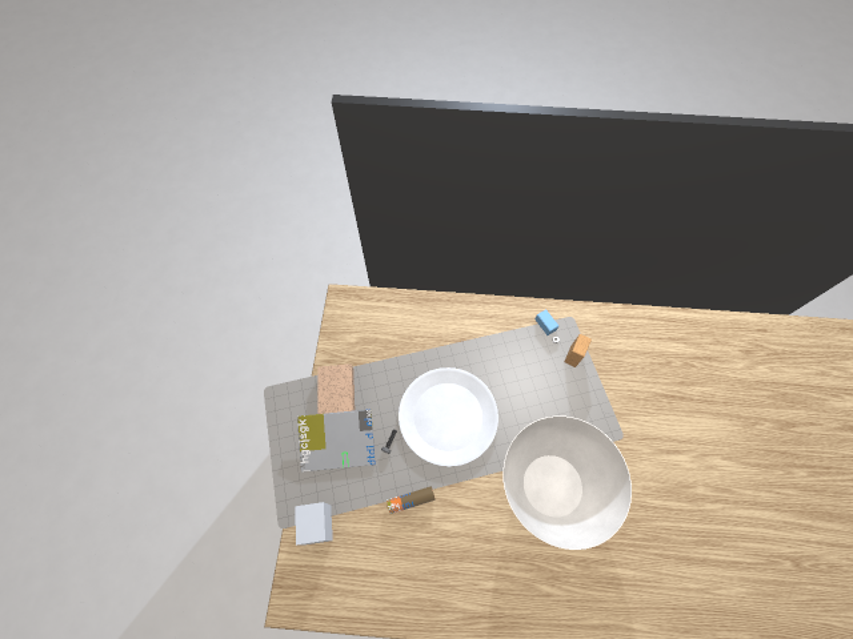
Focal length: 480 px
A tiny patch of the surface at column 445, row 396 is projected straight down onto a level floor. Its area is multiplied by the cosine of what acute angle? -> 0°
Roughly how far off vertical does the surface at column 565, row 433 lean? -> 28°
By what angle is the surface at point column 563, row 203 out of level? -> 90°
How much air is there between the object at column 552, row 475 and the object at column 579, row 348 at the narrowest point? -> 11.7 cm
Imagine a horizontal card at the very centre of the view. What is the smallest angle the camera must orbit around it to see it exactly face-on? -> 25°
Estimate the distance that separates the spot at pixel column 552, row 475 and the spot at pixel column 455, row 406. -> 18.3 cm
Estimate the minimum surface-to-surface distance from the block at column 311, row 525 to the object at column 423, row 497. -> 8.4 cm
